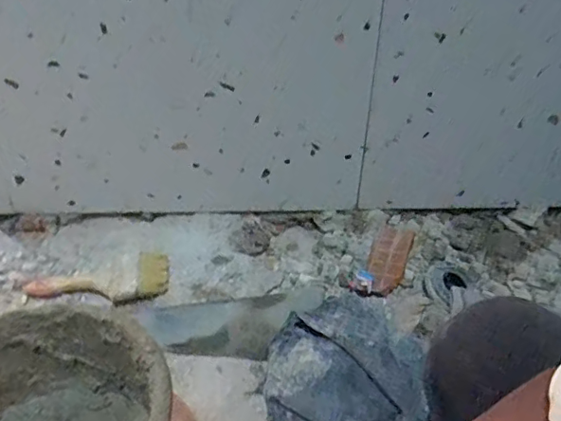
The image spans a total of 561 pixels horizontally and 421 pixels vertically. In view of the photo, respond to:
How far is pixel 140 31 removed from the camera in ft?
2.607

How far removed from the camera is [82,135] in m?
0.899

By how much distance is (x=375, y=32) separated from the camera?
0.801 m

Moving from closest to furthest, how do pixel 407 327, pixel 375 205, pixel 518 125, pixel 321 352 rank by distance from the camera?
1. pixel 321 352
2. pixel 407 327
3. pixel 518 125
4. pixel 375 205

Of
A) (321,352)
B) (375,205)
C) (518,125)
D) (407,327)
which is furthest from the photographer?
(375,205)

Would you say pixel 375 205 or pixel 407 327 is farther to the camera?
pixel 375 205

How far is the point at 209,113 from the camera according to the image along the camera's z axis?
877 millimetres

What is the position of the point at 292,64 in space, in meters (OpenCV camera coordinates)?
(0.019, -0.228, 0.847)

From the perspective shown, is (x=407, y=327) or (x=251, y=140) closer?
(x=407, y=327)

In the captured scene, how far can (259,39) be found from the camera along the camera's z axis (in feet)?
2.672

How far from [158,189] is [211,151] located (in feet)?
0.405

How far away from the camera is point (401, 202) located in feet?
3.205

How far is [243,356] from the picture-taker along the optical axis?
2.471ft

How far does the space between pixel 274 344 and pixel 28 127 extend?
52.7cm

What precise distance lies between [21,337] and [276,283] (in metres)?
0.401

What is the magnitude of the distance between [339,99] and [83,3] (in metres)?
0.399

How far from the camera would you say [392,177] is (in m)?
0.963

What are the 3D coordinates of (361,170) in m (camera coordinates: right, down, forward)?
(0.144, -0.071, 0.960)

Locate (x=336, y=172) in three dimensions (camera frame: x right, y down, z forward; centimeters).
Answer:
(10.0, -6.8, 95.4)

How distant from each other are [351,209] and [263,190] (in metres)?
0.164

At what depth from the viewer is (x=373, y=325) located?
2.311ft

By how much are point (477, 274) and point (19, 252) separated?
2.494 ft

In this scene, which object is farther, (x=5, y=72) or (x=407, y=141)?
(x=407, y=141)
